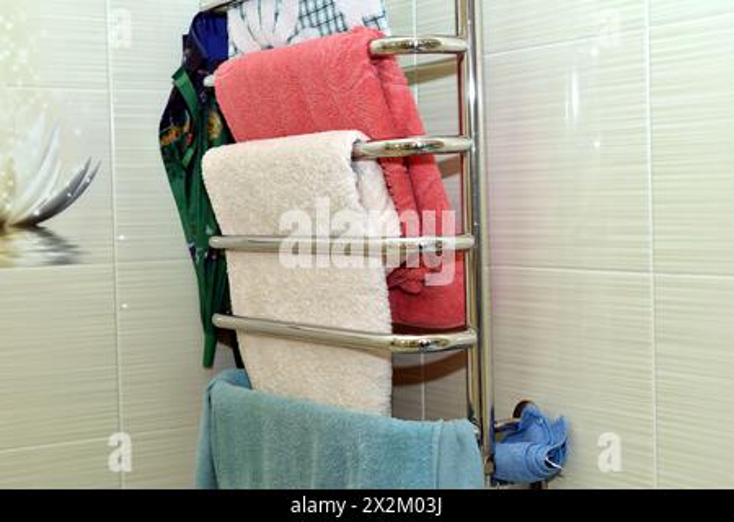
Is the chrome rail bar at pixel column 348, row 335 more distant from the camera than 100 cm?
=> yep
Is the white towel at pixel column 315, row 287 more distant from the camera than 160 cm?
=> yep
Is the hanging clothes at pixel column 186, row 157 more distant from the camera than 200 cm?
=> yep
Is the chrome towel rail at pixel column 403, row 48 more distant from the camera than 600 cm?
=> nope
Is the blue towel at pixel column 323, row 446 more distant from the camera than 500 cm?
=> nope
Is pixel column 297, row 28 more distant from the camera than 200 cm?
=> yep
